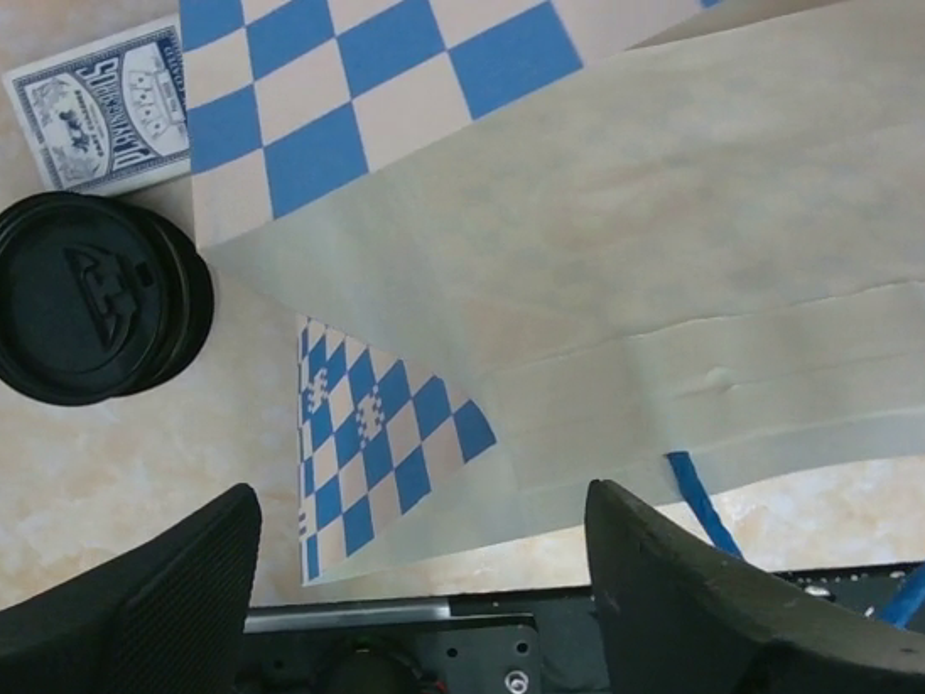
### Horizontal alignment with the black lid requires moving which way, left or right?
Left.

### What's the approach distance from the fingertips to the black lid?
16.6 centimeters.

